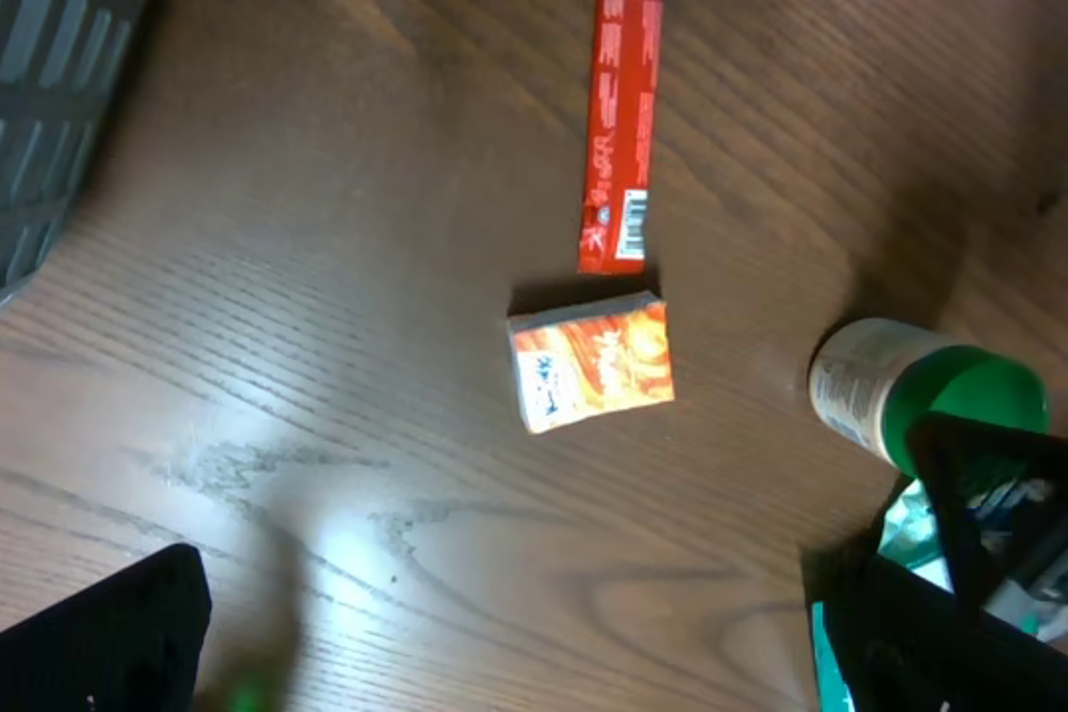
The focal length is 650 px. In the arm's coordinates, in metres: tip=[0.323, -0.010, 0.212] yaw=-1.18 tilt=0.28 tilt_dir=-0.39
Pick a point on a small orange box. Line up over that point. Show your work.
Small orange box: pixel (592, 349)
Spot straight below the gripper: (415, 311)
Offset right in the image ≈ 0.077 m
Offset up in the image ≈ -0.015 m
Image right, in the arm's axes = (cos(yaw), sin(yaw)) = (cos(-1.18), sin(-1.18)) = (0.381, -0.925)
Image up, in the arm's axes = (-sin(yaw), cos(yaw)) = (0.925, 0.381)
Move = offset right * image right + offset up * image up = 0.077 * (0.381, -0.925) + (-0.015) * (0.925, 0.381) = (0.015, -0.077) m
Target = tip + move = (0.323, -0.010) + (0.015, -0.077) = (0.338, -0.087) m
Length of the move = sqrt(0.015^2 + (-0.077)^2) = 0.078 m
Lined up before the move (within 0.02 m)? 0.078 >= 0.02, so no
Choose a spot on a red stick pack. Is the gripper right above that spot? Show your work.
Red stick pack: pixel (627, 36)
Spot straight below the gripper: (415, 311)
Offset right in the image ≈ 0.095 m
Offset up in the image ≈ 0.122 m
Image right, in the arm's axes = (cos(yaw), sin(yaw)) = (cos(-1.18), sin(-1.18)) = (0.381, -0.925)
Image up, in the arm's axes = (-sin(yaw), cos(yaw)) = (0.925, 0.381)
Move = offset right * image right + offset up * image up = 0.095 * (0.381, -0.925) + 0.122 * (0.925, 0.381) = (0.149, -0.041) m
Target = tip + move = (0.323, -0.010) + (0.149, -0.041) = (0.472, -0.051) m
Length of the move = sqrt(0.149^2 + (-0.041)^2) = 0.155 m
Lined up (within 0.02 m)? 0.155 >= 0.02, so no
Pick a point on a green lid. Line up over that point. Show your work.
Green lid: pixel (970, 384)
Spot straight below the gripper: (415, 311)
Offset right in the image ≈ 0.229 m
Offset up in the image ≈ -0.023 m
Image right, in the arm's axes = (cos(yaw), sin(yaw)) = (cos(-1.18), sin(-1.18)) = (0.381, -0.925)
Image up, in the arm's axes = (-sin(yaw), cos(yaw)) = (0.925, 0.381)
Move = offset right * image right + offset up * image up = 0.229 * (0.381, -0.925) + (-0.023) * (0.925, 0.381) = (0.066, -0.221) m
Target = tip + move = (0.323, -0.010) + (0.066, -0.221) = (0.389, -0.231) m
Length of the move = sqrt(0.066^2 + (-0.221)^2) = 0.231 m
Lined up before the move (within 0.02 m)? 0.231 >= 0.02, so no
